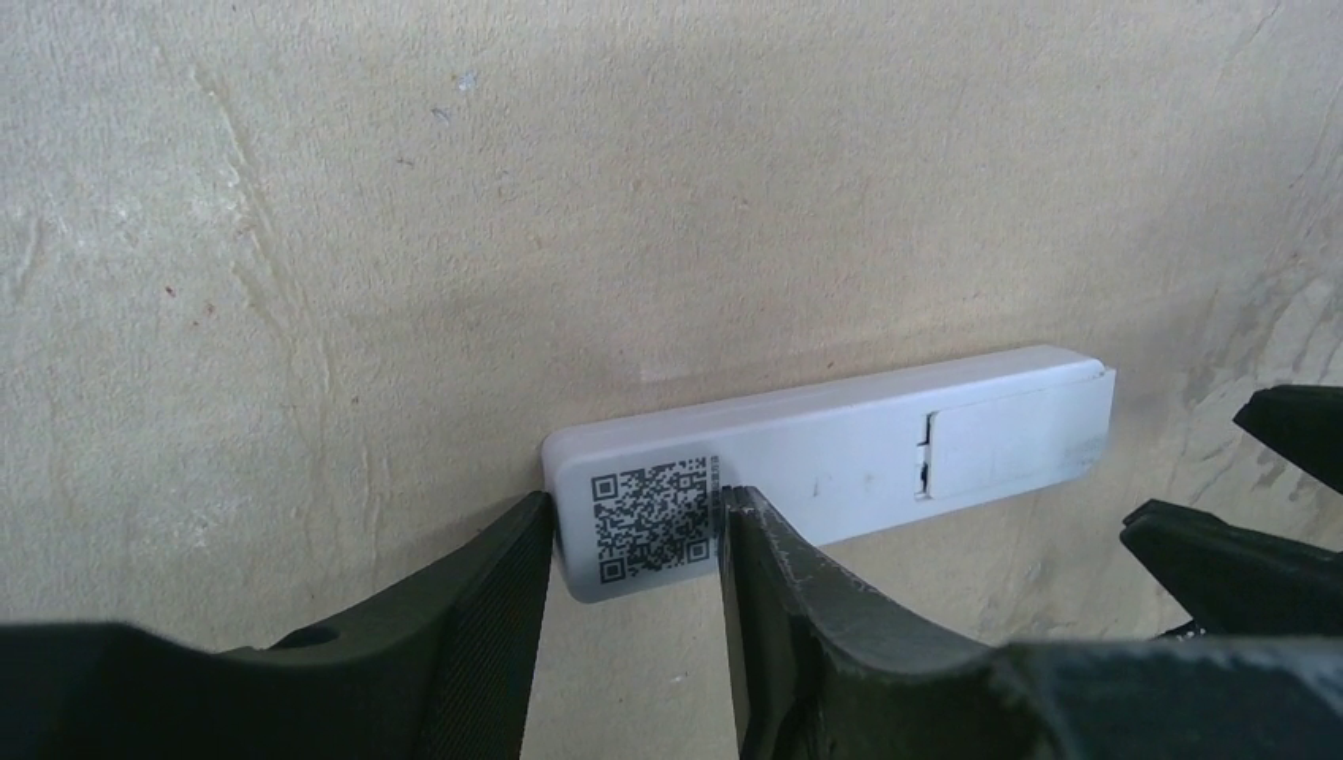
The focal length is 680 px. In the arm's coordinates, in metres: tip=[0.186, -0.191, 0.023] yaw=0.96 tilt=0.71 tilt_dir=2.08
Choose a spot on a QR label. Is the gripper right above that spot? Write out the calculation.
QR label: at (654, 499)
Going straight down, the gripper lands at: (645, 497)
Error right in the image: about 0.000 m
Error up in the image: about 0.001 m
Image right, in the arm's axes = (cos(yaw), sin(yaw)) = (cos(0.96), sin(0.96)) = (0.574, 0.819)
Image up, in the arm's axes = (-sin(yaw), cos(yaw)) = (-0.819, 0.574)
Move = error right * image right + error up * image up = 0.000 * (0.574, 0.819) + 0.001 * (-0.819, 0.574) = (-0.001, 0.001) m
Target = tip + move = (0.186, -0.191) + (-0.001, 0.001) = (0.185, -0.190) m
Distance to move = sqrt((-0.001)^2 + 0.001^2) = 0.001 m
Lined up (within 0.02 m)? 0.001 < 0.02, so yes
